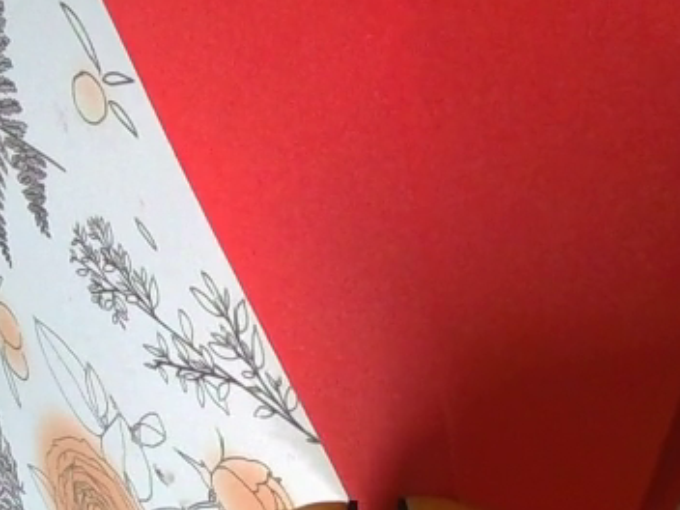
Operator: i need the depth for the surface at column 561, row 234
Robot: About 6.7 cm.
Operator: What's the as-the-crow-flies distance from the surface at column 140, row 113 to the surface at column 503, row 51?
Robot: About 5.8 cm.
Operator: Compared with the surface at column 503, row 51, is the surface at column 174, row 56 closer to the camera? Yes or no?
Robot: No.
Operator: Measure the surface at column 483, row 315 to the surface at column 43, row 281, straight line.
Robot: About 9.5 cm.
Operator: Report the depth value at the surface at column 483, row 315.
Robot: About 7.5 cm.
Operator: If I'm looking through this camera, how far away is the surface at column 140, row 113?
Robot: About 10.5 cm.
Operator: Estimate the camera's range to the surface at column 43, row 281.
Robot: About 14.1 cm.
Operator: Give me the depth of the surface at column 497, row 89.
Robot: About 6.6 cm.
